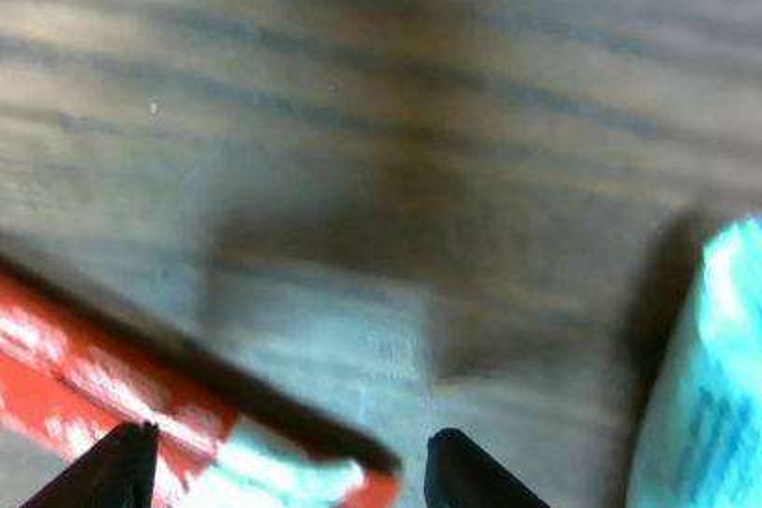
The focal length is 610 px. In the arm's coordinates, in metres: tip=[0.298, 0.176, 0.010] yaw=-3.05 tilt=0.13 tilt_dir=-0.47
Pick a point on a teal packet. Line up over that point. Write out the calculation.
Teal packet: pixel (761, 495)
Spot straight below the gripper: (304, 387)
Offset right in the image: about 0.064 m
Offset up in the image: about 0.006 m, ignoring height (the point only appears below the landing spot because of the viewpoint)
Image right, in the arm's axes = (cos(yaw), sin(yaw)) = (cos(-3.05), sin(-3.05)) = (-0.996, -0.091)
Image up, in the arm's axes = (-sin(yaw), cos(yaw)) = (0.091, -0.996)
Move = offset right * image right + offset up * image up = 0.064 * (-0.996, -0.091) + 0.006 * (0.091, -0.996) = (-0.063, -0.012) m
Goal = tip + move = (0.298, 0.176) + (-0.063, -0.012) = (0.235, 0.164) m
Distance to move = sqrt((-0.063)^2 + (-0.012)^2) = 0.064 m
Lined up before moving (within 0.02 m)? 0.064 >= 0.02, so no
